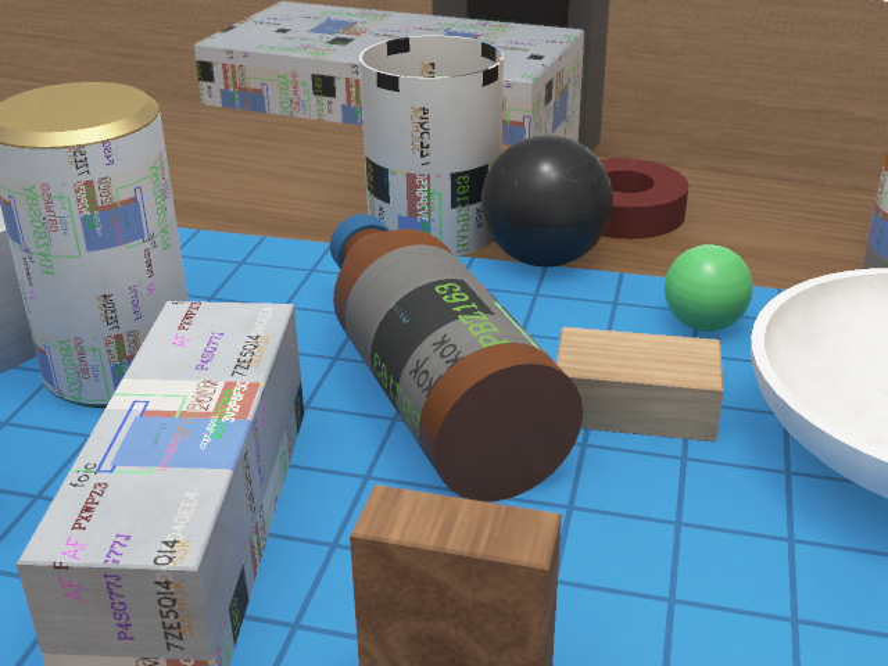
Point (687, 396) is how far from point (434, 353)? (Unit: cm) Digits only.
10.4

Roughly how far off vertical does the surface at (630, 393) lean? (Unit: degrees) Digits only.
0

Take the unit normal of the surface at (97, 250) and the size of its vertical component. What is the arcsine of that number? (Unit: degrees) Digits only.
0

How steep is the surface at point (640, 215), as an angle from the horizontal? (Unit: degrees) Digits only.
90

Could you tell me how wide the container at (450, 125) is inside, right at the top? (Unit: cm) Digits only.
7.1

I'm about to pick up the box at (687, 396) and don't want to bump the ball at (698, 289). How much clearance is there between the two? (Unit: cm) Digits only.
3.5

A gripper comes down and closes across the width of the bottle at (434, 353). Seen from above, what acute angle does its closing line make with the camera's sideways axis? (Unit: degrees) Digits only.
22

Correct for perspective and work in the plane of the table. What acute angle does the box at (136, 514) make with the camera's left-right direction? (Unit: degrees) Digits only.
86

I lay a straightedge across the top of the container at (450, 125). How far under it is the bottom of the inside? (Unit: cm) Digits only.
9.4

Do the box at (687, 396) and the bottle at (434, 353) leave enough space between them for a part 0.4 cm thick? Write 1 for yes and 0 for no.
1

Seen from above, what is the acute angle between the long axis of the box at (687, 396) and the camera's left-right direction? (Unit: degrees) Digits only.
10

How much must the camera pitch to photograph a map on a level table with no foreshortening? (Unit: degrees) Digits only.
59

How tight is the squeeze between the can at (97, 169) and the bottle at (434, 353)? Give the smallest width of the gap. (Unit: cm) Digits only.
6.2

